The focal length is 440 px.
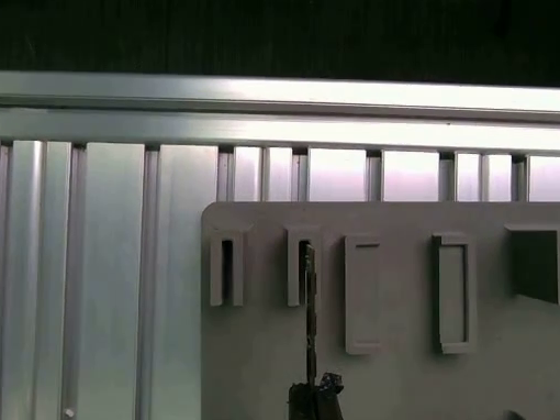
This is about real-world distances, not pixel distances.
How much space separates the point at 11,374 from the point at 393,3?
1.099 m

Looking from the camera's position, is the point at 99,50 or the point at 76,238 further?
the point at 99,50

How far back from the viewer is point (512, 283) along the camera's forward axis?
0.224 meters

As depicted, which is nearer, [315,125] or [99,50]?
[315,125]

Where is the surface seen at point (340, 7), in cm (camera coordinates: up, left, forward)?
(49.0, -14.7, 105.4)

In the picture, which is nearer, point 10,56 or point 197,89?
point 197,89

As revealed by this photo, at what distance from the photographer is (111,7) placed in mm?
1048

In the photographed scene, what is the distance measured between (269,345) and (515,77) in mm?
1088

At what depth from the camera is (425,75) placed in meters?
1.048

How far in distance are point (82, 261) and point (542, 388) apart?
9.87 inches

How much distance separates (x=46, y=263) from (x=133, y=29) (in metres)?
0.965

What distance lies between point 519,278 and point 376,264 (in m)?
0.074

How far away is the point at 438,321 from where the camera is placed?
0.710ft

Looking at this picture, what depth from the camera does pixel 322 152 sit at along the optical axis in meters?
0.233

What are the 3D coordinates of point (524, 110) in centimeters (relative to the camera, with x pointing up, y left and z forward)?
(5.4, -13.2, 23.4)

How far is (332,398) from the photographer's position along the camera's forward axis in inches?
5.87

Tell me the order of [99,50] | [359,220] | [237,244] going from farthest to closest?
[99,50] → [359,220] → [237,244]

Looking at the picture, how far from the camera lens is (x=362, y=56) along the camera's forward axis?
1047 mm

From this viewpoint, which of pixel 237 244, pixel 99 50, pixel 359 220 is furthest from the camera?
pixel 99 50

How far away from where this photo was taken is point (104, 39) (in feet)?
3.427

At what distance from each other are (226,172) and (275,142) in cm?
3.0

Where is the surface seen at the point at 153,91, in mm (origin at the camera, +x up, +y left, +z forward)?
(63, 67, 232)

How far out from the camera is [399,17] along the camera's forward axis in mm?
1055
